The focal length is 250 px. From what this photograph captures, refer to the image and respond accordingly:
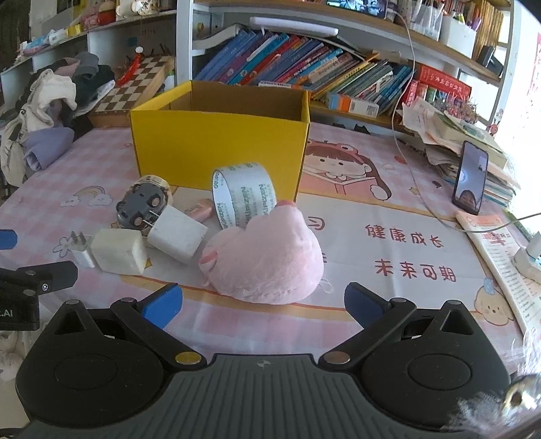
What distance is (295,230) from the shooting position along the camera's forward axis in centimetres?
20.6

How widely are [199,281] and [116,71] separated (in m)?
0.887

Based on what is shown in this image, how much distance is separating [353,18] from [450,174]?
0.465 m

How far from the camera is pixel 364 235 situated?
0.317 meters

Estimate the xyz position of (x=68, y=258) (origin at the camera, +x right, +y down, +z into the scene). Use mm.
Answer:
(-240, 40, 239)

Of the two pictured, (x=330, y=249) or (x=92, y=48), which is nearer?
(x=330, y=249)

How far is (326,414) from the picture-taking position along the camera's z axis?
0.126ft

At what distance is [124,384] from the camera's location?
42mm

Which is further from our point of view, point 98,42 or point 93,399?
point 98,42

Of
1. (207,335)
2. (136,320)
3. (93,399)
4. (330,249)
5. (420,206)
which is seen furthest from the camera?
(420,206)

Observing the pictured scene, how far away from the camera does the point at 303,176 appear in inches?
16.15

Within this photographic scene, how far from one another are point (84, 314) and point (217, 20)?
0.977 m

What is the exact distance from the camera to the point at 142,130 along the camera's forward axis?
0.984 ft

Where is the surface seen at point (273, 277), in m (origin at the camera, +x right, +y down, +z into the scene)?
(0.008, 0.042, 0.200)

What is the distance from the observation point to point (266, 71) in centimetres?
63.1

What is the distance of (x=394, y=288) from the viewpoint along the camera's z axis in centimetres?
25.6

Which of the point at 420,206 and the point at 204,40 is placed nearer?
the point at 420,206

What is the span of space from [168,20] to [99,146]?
64.5 centimetres

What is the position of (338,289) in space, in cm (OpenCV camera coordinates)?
(7.8, 6.7, 25.2)

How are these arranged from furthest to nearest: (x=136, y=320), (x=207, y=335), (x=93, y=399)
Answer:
(x=207, y=335), (x=136, y=320), (x=93, y=399)

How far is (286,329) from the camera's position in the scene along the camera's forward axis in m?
0.215

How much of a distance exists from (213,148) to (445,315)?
30.2 centimetres

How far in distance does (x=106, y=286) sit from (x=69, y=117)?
1.737 ft
